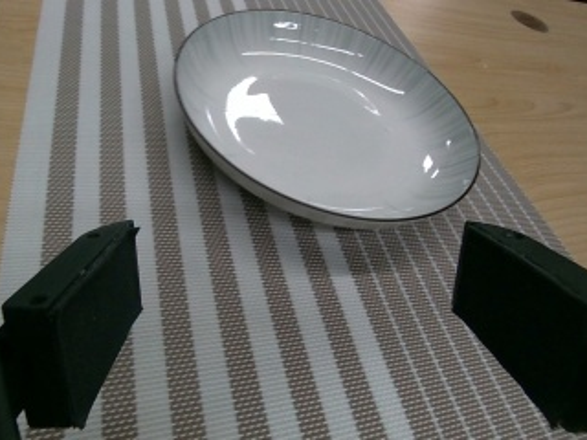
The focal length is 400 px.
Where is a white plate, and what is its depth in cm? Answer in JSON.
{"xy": [325, 121], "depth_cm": 25.4}
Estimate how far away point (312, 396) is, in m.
0.155
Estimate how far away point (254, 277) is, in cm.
18.0
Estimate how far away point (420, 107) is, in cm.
26.4
